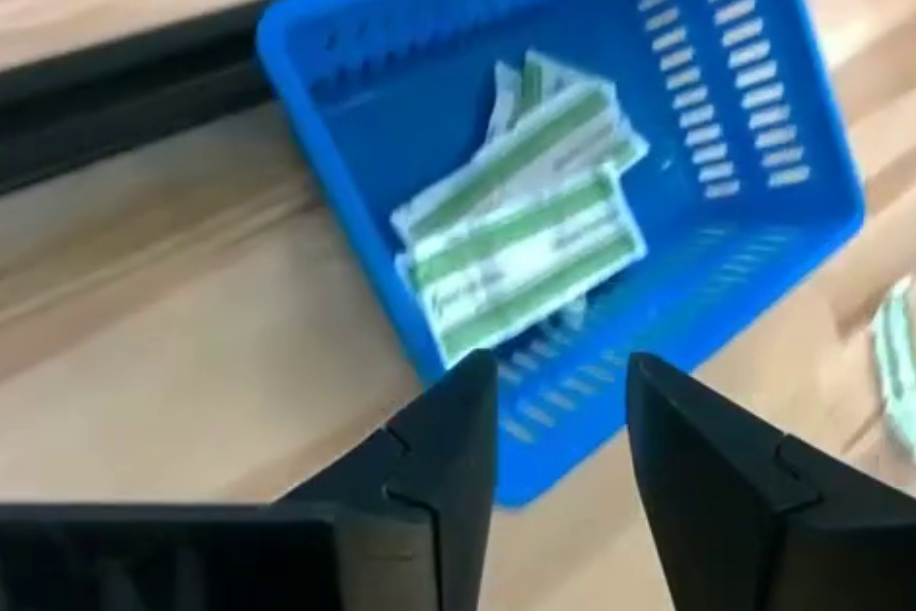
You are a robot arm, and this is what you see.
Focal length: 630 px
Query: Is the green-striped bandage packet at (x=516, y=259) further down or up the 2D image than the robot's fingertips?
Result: Up.
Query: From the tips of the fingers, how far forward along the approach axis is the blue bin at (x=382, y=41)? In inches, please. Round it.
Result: About 3 inches.
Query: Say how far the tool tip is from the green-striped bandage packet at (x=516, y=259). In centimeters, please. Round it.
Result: About 8 centimeters.
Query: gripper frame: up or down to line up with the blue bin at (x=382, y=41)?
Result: Up.
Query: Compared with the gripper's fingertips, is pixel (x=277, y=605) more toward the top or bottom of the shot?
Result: Bottom.
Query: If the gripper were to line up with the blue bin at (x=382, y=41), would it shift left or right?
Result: Left.
